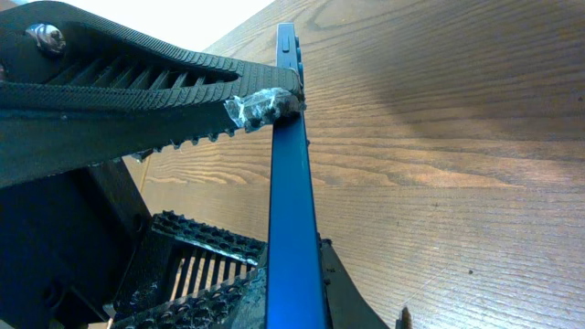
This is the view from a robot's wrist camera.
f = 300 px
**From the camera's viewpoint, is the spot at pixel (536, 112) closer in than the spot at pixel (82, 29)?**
no

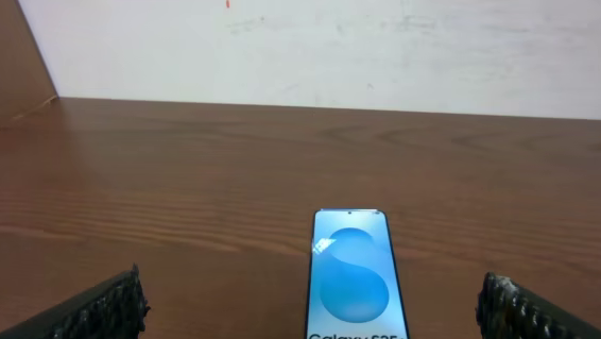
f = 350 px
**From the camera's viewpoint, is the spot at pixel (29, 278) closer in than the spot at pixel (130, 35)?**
yes

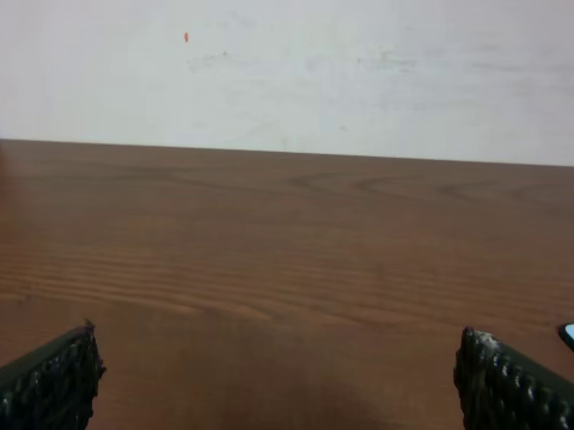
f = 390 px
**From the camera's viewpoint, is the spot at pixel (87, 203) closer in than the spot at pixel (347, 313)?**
no

